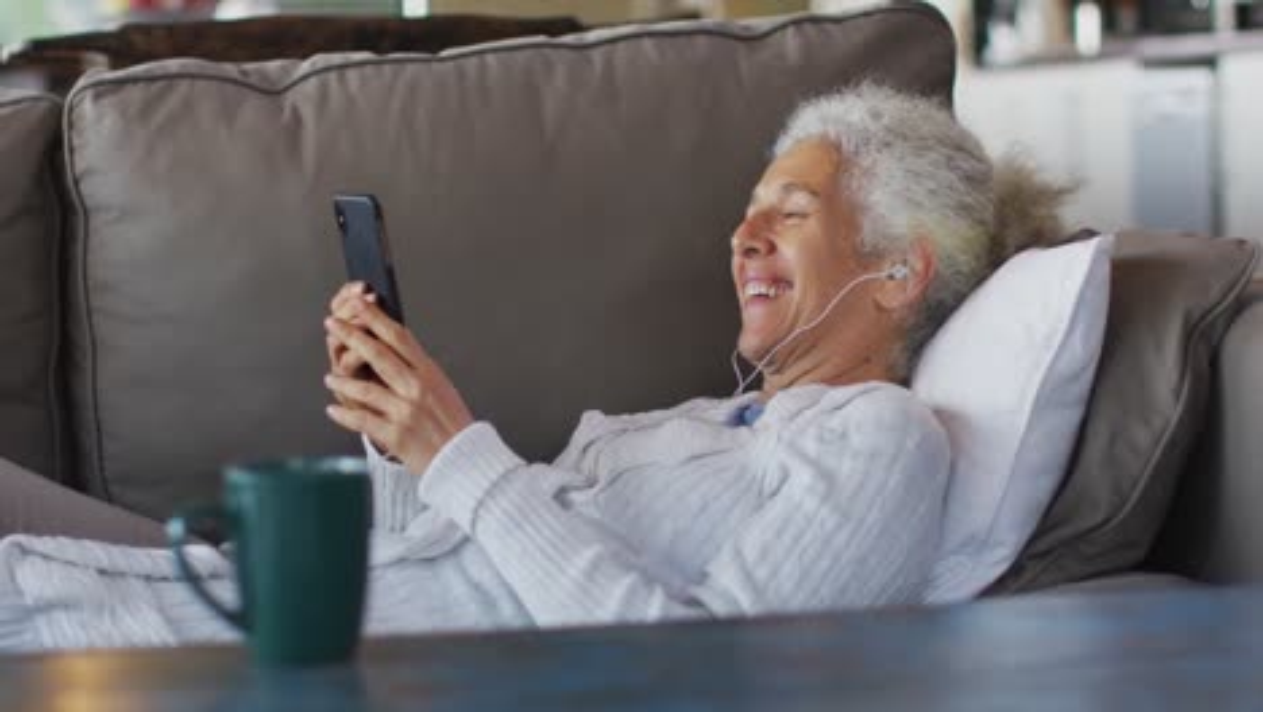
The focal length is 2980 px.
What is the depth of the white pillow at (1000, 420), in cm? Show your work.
Edges: (1042, 248), (940, 603)
True size ~ 29.9 cm
Size in pixels = sqrt((1042 - 940)**2 + (603 - 248)**2) = 369 px
Depth = focal length * true size / size in pixels = 2980 * 29.9 / 369 = 241.5 cm
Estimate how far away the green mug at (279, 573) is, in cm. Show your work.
Edges: (269, 460), (269, 664)
True size ~ 11.3 cm
Size in pixels = 664 - 460 = 204 px
Depth = focal length * true size / size in pixels = 2980 * 11.3 / 204 = 165.1 cm
